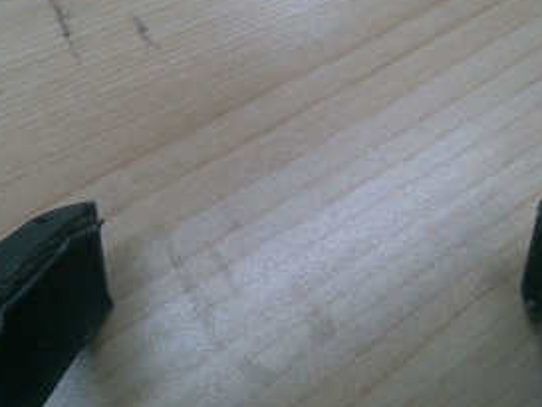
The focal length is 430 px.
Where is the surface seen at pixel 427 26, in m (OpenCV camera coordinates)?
(0.048, -0.054, 0.131)

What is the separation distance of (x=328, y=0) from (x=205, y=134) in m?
0.06

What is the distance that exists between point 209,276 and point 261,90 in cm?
5.5

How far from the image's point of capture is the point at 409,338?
3.69 inches

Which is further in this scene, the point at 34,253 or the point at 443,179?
the point at 443,179

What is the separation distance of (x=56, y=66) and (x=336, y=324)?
106 millimetres

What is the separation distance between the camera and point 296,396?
8.9 centimetres

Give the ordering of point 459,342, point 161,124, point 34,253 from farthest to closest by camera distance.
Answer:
1. point 161,124
2. point 459,342
3. point 34,253

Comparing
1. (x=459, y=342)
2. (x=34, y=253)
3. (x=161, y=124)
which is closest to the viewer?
(x=34, y=253)

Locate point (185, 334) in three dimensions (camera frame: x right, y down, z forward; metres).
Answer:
(-0.019, 0.028, 0.094)

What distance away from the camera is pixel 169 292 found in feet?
0.32

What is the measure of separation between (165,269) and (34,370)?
0.04 m

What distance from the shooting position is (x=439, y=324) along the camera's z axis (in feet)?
0.31

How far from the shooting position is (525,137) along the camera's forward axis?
4.50 inches

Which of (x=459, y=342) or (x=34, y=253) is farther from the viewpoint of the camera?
(x=459, y=342)

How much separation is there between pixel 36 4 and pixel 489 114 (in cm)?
14.2

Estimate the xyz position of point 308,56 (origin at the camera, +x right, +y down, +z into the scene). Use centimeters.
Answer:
(1.1, -4.4, 12.6)

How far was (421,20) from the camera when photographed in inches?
5.19

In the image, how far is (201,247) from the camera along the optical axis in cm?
10.2

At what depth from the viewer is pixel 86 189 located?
0.354 feet

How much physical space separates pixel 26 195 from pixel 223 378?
0.07 metres

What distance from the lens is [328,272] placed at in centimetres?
10.0
